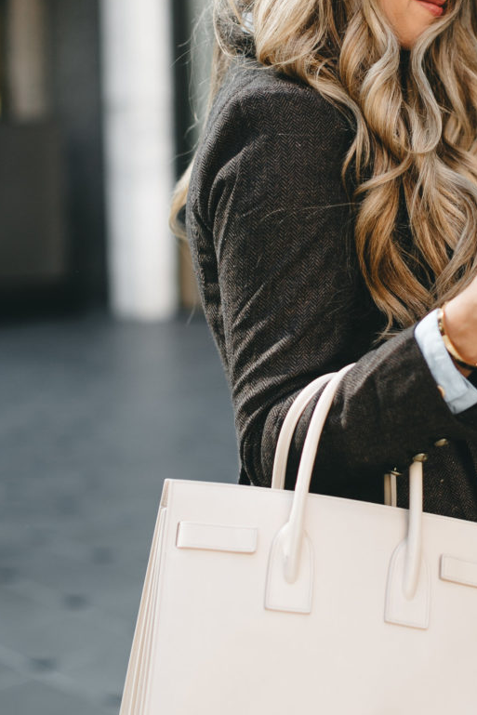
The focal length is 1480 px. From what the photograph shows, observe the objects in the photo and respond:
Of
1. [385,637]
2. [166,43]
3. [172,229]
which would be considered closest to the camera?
[385,637]

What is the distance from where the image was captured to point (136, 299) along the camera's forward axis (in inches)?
503

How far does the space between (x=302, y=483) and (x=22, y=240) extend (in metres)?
11.4

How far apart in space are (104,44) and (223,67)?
11.3 meters

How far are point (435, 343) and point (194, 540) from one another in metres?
0.31

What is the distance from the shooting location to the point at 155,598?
1.50 meters

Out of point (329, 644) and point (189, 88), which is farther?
point (189, 88)

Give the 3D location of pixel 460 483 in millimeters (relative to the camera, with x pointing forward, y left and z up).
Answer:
(1607, -240, -136)

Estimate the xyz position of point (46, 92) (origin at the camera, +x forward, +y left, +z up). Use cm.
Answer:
(1366, 177, 244)

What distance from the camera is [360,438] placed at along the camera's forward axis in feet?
4.89

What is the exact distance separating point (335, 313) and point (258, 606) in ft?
1.01

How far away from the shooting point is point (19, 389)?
9.18m

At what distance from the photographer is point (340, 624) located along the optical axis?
4.84ft

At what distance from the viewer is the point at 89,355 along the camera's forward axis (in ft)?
34.6

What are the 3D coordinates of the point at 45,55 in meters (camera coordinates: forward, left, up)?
(13.60, 1.78, 2.77)

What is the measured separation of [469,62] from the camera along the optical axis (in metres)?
1.78

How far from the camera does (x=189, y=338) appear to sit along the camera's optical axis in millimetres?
11308

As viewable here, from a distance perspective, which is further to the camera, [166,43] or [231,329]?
[166,43]

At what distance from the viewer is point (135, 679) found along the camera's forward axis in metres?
1.57

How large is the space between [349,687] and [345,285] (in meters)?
0.40

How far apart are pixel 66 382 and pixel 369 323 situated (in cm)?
785

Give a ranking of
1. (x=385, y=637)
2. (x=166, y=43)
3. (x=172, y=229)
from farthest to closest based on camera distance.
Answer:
(x=166, y=43)
(x=172, y=229)
(x=385, y=637)

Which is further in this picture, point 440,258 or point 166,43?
point 166,43
